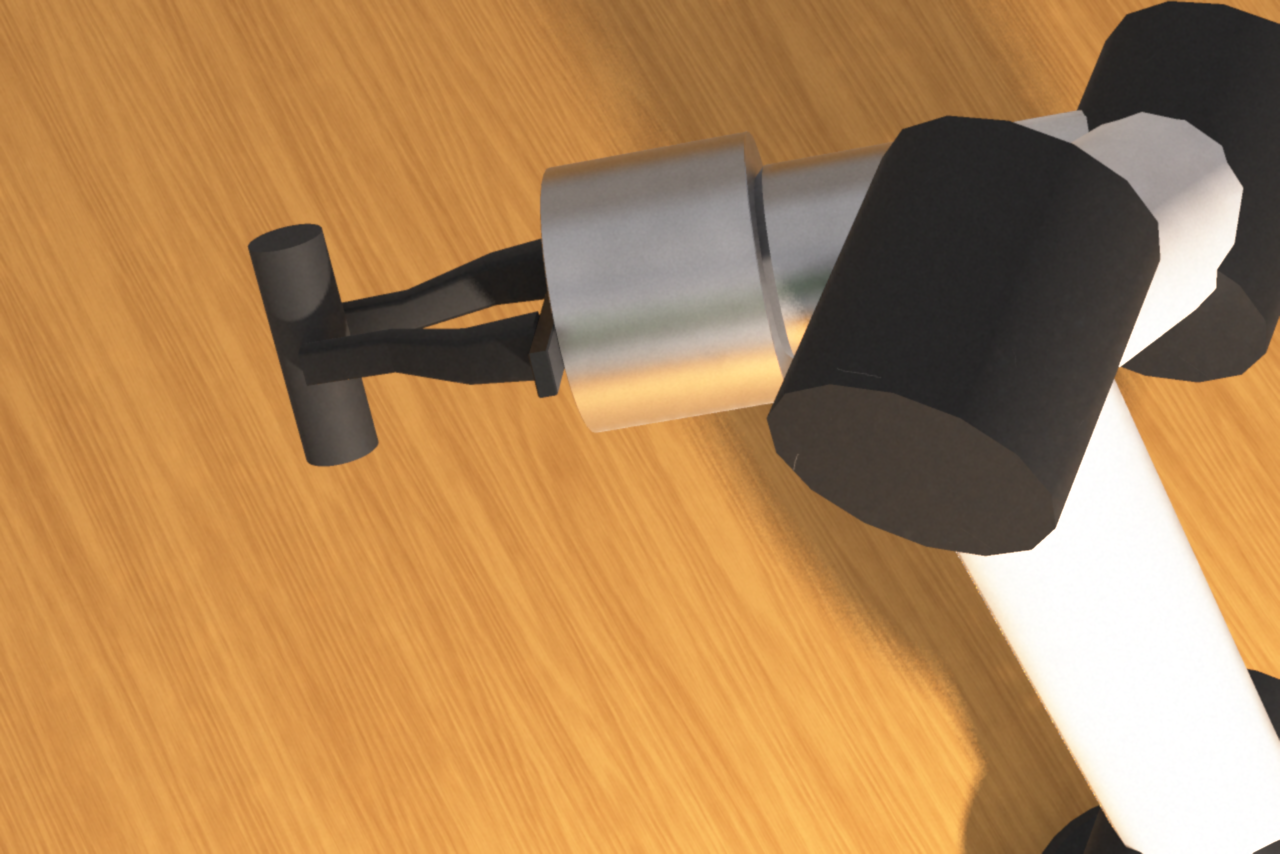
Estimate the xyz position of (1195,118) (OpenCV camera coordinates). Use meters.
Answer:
(0.160, -0.089, 0.878)

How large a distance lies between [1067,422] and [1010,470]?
0.067ft

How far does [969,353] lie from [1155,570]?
130 millimetres

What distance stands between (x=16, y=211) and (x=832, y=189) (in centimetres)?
46.9

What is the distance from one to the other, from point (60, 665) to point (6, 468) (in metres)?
0.088

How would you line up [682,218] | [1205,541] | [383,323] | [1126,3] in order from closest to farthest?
[682,218]
[383,323]
[1205,541]
[1126,3]

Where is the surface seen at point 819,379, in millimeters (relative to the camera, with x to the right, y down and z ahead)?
(44, -12, 748)

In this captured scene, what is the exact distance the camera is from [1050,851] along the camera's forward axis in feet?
3.611

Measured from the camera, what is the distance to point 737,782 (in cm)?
114.6

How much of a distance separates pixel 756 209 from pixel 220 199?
0.406m

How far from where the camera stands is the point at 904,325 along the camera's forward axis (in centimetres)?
74.5

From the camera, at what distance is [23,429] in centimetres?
120.6

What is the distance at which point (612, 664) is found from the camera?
45.90 inches

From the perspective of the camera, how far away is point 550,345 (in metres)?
0.887

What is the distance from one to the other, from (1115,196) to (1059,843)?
15.52 inches

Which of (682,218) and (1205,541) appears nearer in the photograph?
(682,218)

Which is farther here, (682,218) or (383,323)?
(383,323)

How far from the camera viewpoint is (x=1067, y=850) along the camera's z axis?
109.9cm

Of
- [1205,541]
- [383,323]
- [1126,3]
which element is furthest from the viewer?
[1126,3]

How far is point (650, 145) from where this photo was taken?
1.269 m

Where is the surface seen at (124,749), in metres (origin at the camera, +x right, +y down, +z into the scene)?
(-0.194, 0.121, 1.147)

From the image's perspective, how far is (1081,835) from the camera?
1102mm

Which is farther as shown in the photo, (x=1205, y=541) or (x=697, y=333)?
(x=1205, y=541)
